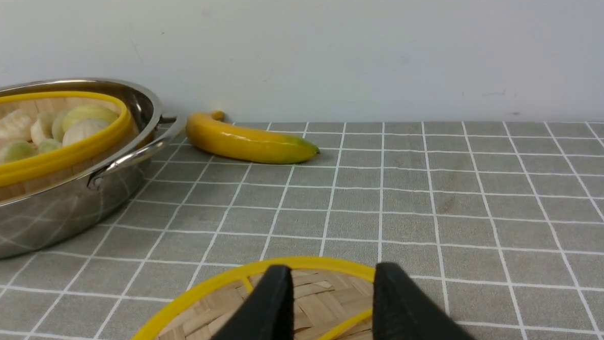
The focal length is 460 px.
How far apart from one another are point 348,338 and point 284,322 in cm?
19.4

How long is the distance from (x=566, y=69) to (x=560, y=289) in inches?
11.32

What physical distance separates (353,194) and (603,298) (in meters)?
0.212

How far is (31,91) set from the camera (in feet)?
1.710

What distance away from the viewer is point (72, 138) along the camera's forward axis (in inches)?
17.13

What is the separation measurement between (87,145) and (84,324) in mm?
144

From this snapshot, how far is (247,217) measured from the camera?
415 millimetres

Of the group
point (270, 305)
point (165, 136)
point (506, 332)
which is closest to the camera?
point (270, 305)

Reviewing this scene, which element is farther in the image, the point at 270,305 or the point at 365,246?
the point at 365,246

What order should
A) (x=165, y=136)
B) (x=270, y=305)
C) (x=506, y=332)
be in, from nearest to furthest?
1. (x=270, y=305)
2. (x=506, y=332)
3. (x=165, y=136)

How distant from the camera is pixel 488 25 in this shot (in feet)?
1.593

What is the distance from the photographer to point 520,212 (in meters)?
0.389

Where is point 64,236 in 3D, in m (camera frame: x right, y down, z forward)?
(-0.200, 0.056, 0.397)

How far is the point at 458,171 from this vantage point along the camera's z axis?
454mm

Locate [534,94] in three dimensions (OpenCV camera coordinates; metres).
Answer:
(0.264, -0.085, 0.519)

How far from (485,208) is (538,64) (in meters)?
0.203

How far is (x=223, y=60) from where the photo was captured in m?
0.553

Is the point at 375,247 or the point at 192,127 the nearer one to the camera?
the point at 375,247

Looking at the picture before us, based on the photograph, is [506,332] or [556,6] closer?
[506,332]

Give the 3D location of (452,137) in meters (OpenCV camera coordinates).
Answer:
(0.168, -0.036, 0.512)

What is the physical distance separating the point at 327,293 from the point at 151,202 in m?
0.215

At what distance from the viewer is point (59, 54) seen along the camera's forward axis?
1.906 feet

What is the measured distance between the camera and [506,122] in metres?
0.531
